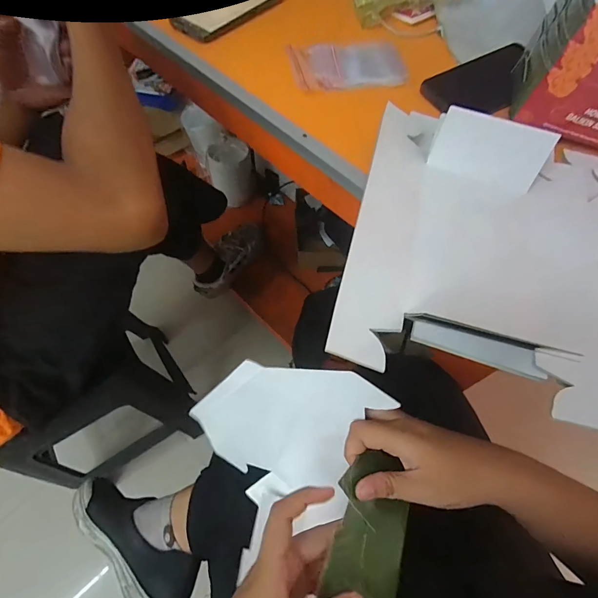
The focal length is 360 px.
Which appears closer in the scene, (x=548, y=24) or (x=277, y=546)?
(x=277, y=546)

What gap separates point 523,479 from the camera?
0.273 m

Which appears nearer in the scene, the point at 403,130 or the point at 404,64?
the point at 403,130

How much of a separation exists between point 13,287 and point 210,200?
18.91 inches

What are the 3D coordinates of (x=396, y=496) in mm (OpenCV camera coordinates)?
(75, 151, 277)

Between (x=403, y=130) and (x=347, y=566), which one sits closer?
(x=347, y=566)

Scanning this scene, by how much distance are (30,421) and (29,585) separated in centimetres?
90.1

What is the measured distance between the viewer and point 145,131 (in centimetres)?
33.9

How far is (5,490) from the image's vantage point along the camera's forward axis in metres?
1.118

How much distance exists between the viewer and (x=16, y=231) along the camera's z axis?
266mm

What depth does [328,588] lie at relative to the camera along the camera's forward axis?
0.243 meters

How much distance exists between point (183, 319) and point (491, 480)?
43.37 inches

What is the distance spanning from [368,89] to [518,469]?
43.8 cm

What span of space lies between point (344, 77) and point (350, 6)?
7.31 inches

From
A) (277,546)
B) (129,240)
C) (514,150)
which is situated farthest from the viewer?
(514,150)

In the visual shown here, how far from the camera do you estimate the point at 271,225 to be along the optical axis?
1268 mm

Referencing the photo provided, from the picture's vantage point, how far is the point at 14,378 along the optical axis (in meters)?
0.478

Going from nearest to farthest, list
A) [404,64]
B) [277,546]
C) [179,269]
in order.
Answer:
[277,546], [404,64], [179,269]

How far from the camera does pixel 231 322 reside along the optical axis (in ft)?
4.098

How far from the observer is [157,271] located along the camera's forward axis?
46.20 inches

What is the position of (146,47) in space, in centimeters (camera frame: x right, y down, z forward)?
(-22.5, -37.2, 53.4)

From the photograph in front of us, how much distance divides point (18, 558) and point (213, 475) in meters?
0.998

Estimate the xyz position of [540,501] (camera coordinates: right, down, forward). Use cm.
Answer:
(17.6, 14.8, 26.5)
